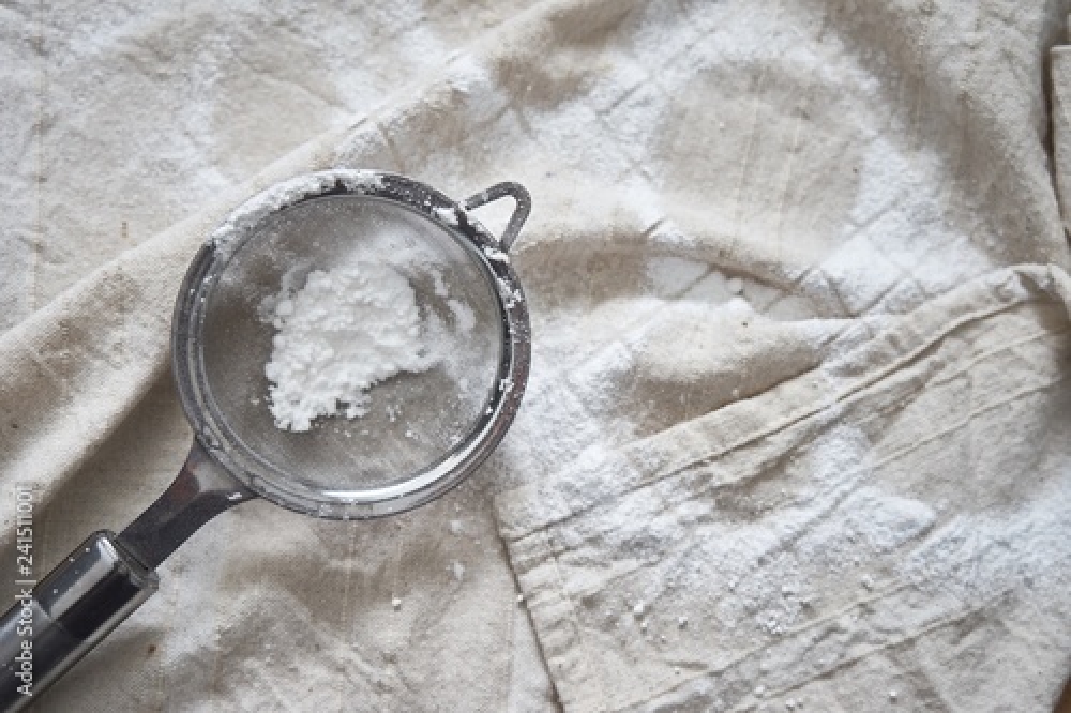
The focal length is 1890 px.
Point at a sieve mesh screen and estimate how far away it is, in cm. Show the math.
Location: (395, 401)
Edges: (202, 356), (502, 330)
Apparent span = √((502 − 202)² + (356 − 330)²) = 301 px
Actual span ≈ 6.8 cm
Depth = focal length × actual span ÷ apparent span = 1890 × 6.8 ÷ 301 = 42.7 cm
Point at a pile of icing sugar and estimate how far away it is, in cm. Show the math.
Location: (339, 341)
Edges: (270, 407), (403, 279)
Apparent span = √((403 − 270)² + (407 − 279)²) = 185 px
Actual span ≈ 4.1 cm
Depth = focal length × actual span ÷ apparent span = 1890 × 4.1 ÷ 185 = 41.9 cm
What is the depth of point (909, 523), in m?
0.434
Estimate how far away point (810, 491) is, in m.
0.435
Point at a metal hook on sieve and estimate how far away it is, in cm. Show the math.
Location: (517, 213)
Edges: (480, 191), (523, 223)
Apparent span = √((523 − 480)² + (223 − 191)²) = 54 px
Actual span ≈ 1.2 cm
Depth = focal length × actual span ÷ apparent span = 1890 × 1.2 ÷ 54 = 42.0 cm
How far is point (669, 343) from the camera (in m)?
0.440
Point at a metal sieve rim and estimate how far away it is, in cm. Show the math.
Location: (429, 474)
Edges: (189, 418), (510, 272)
Apparent span = √((510 − 189)² + (418 − 272)²) = 353 px
Actual span ≈ 7.8 cm
Depth = focal length × actual span ÷ apparent span = 1890 × 7.8 ÷ 353 = 41.8 cm
